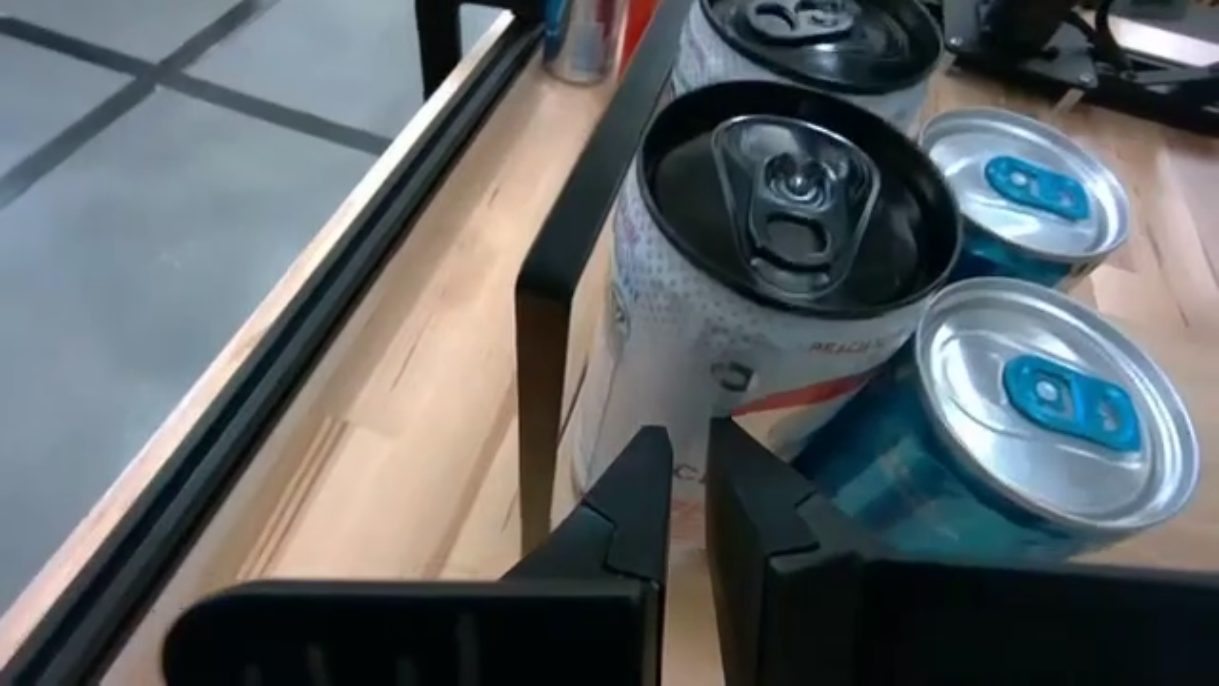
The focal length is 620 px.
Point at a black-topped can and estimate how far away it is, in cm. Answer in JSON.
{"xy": [858, 48], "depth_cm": 13.5}
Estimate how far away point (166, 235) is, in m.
1.368
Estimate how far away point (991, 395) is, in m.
0.114
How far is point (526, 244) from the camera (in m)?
0.361
